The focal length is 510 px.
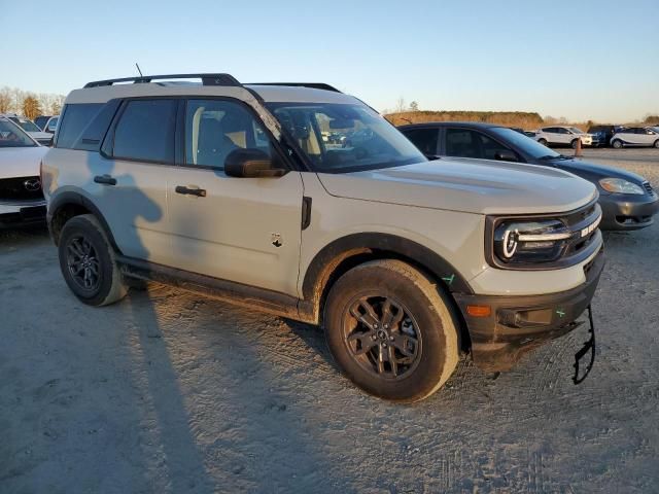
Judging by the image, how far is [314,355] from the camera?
3766 mm

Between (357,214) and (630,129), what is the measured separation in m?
34.9

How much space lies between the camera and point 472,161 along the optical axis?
4164 mm

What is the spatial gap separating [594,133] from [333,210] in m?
35.5

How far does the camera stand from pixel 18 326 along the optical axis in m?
4.30

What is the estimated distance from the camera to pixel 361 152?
370 cm

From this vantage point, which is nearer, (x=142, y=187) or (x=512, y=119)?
(x=142, y=187)

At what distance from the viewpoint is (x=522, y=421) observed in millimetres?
2928

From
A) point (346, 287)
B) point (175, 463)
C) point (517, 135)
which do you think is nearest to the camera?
point (175, 463)

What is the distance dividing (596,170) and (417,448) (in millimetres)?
5506

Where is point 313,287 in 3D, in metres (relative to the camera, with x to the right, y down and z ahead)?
(-0.10, 0.26, 3.29)

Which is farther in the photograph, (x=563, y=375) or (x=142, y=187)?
(x=142, y=187)

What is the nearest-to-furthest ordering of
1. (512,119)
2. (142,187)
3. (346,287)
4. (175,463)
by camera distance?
(175,463) < (346,287) < (142,187) < (512,119)

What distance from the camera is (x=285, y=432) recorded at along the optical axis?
284 centimetres

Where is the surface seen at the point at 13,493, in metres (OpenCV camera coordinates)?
(-1.48, 1.16, 2.39)

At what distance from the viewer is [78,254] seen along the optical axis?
4.75 metres

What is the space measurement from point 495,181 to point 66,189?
3779mm

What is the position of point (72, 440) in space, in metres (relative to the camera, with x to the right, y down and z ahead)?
(-1.39, 1.05, 2.76)

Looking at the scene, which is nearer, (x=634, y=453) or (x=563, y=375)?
(x=634, y=453)

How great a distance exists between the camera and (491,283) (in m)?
2.70

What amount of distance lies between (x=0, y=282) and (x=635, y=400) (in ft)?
19.4

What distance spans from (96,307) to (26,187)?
351 centimetres

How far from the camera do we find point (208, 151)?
3.79 m
